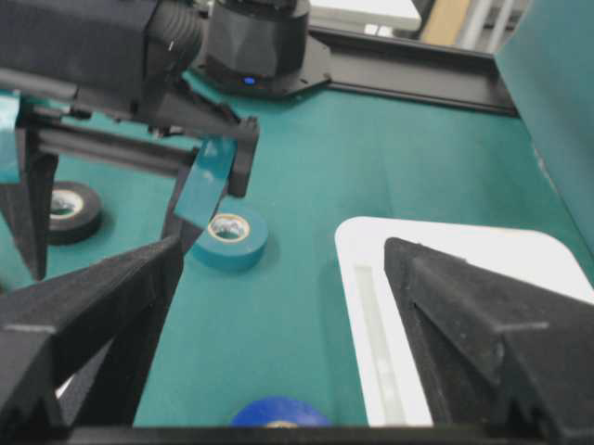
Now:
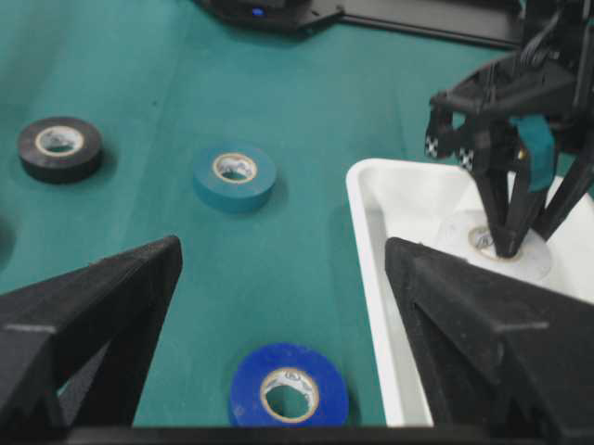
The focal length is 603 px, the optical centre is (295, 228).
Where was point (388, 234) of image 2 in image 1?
[376, 289]
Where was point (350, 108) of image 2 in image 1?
[338, 170]
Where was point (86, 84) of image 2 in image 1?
hidden
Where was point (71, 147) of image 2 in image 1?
[71, 210]
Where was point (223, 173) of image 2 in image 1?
[217, 233]
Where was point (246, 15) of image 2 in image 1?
[238, 83]
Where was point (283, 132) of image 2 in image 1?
[275, 192]
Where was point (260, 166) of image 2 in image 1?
[252, 225]
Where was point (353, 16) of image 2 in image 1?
[340, 83]
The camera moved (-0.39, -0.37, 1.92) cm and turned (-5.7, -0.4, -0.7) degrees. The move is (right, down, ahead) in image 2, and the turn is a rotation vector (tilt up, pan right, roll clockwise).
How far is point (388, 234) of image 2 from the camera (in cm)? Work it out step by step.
In image 1: (376, 289)
Lens distortion: small
Without the rotation = (376, 289) rotated by (5.7, 0.4, 0.7) degrees = (379, 230)
Disparity in x = 379 - 388 = -9 px, too small to triangulate
Depth ≈ 49.9 cm
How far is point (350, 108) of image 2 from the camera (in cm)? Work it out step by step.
In image 1: (338, 170)
Lens distortion: small
Without the rotation = (338, 170) rotated by (5.7, 0.4, 0.7) degrees = (344, 109)
Disparity in x = 344 - 350 = -6 px, too small to triangulate
Depth ≈ 61.3 cm
